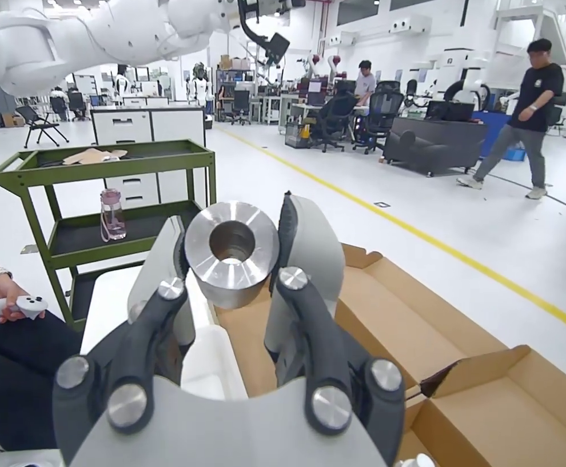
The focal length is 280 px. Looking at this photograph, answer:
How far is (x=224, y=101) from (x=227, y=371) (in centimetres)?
639.7

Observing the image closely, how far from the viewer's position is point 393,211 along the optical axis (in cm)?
249.3

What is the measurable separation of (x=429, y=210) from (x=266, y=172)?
1.747m

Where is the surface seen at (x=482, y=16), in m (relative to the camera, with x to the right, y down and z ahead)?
(3.134, -3.366, 4.167)

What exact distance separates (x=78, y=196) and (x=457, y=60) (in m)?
4.484

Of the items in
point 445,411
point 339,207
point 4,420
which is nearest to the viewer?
point 445,411

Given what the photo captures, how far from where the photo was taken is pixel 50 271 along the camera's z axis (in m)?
0.853

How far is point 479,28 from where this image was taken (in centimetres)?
424.3

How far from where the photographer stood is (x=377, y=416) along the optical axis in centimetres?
6.6

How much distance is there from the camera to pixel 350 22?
5.786 meters

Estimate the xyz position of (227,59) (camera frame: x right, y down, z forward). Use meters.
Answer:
(-1.222, -3.886, 5.696)

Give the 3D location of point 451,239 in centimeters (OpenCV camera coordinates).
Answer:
(121.3, 4.5, 212.2)

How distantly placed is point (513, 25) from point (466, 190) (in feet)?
11.803

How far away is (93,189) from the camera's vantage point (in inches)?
99.71

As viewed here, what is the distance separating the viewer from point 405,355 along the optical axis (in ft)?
1.371

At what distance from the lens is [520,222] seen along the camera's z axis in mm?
2449

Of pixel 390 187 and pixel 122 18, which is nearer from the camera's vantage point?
pixel 122 18

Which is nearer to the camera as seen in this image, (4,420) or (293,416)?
(293,416)

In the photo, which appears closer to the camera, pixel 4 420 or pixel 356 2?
pixel 4 420

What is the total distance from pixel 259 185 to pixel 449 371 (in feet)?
8.767

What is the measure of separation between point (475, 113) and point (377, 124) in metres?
1.245

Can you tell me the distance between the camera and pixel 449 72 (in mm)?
3351

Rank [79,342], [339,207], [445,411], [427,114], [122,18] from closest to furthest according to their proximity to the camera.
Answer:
[445,411] → [122,18] → [79,342] → [339,207] → [427,114]
